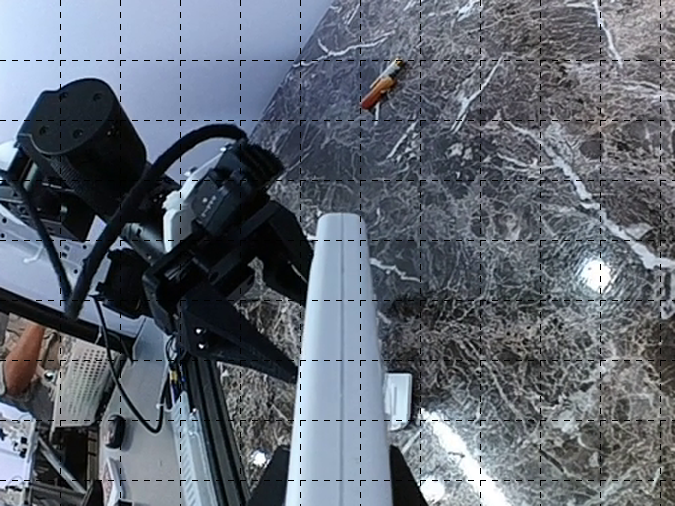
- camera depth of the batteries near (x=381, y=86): 0.421 m
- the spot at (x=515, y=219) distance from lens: 0.253 m
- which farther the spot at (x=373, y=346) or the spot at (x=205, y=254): the spot at (x=205, y=254)
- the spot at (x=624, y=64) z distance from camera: 0.216 m
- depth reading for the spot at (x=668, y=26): 0.194 m
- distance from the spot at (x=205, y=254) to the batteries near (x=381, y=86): 0.259 m
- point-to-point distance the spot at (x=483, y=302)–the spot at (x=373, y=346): 0.174 m
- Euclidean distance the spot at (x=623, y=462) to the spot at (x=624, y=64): 0.213 m
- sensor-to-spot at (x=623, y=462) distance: 0.154 m
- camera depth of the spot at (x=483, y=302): 0.251 m
